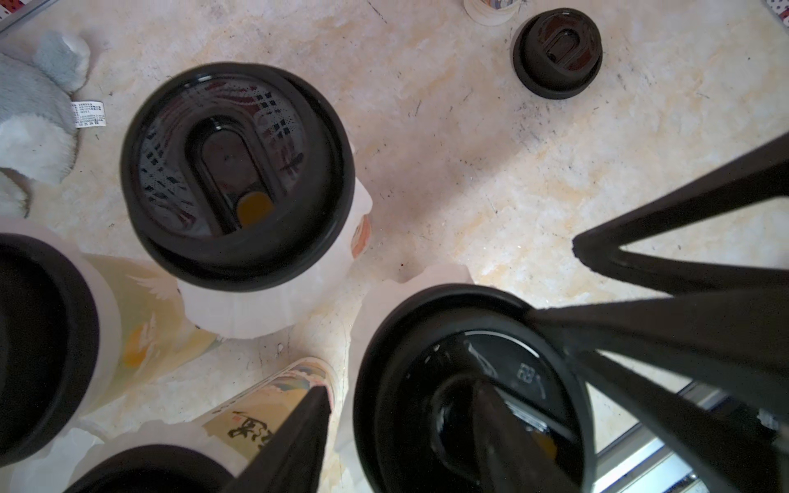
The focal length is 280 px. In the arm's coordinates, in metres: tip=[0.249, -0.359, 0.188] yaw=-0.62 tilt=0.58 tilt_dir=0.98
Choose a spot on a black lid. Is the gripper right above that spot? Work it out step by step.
Black lid: at (456, 336)
Going straight down, the gripper lands at: (399, 400)
Offset right in the image ≈ 0.020 m
Offset up in the image ≈ 0.020 m
Image right, in the arm's axes = (cos(yaw), sin(yaw)) = (cos(-0.62), sin(-0.62)) = (0.814, -0.581)
Image up, in the arm's axes = (-sin(yaw), cos(yaw)) = (0.581, 0.814)
Move = offset right × image right + offset up × image up = 0.020 × (0.814, -0.581) + 0.020 × (0.581, 0.814) = (0.028, 0.005) m
New position = tip + move = (0.249, -0.359) + (0.028, 0.005) = (0.277, -0.354) m
Length of the move = √(0.028² + 0.005²) = 0.028 m
Lined up (within 0.02 m)? 0.028 ≥ 0.02, so no
